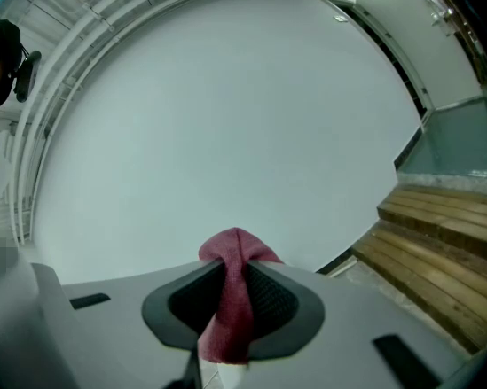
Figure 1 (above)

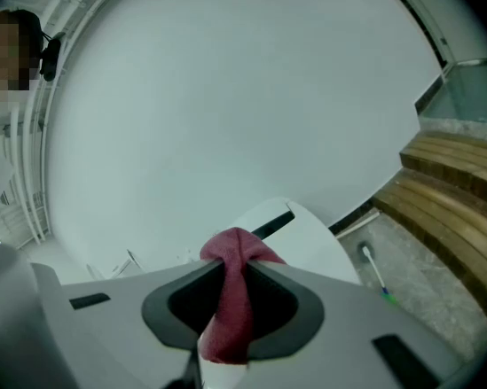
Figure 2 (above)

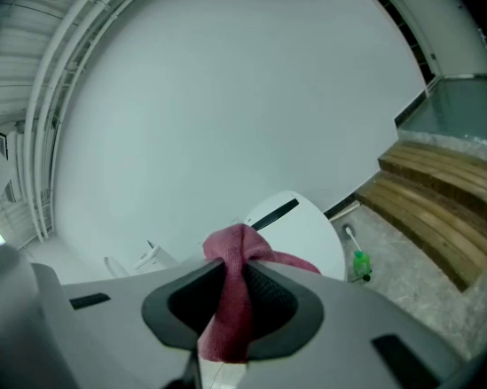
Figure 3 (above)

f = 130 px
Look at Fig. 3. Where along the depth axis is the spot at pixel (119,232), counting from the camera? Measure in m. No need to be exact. 1.13 m
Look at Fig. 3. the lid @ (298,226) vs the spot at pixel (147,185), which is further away the spot at pixel (147,185)
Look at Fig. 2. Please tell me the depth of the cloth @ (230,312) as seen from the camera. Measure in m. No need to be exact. 0.09 m
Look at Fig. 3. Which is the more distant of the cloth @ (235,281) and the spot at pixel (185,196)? the spot at pixel (185,196)
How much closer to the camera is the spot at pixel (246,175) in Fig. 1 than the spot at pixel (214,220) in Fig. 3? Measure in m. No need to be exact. 0.32 m
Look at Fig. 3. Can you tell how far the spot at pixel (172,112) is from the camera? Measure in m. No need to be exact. 0.75 m
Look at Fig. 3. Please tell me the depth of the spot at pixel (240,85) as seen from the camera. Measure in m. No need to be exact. 0.69 m
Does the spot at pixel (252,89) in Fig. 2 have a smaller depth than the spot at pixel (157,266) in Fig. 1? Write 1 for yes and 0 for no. 1
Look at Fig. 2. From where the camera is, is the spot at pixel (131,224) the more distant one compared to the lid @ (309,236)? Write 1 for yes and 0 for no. 1
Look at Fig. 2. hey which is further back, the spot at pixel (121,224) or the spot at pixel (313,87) the spot at pixel (121,224)
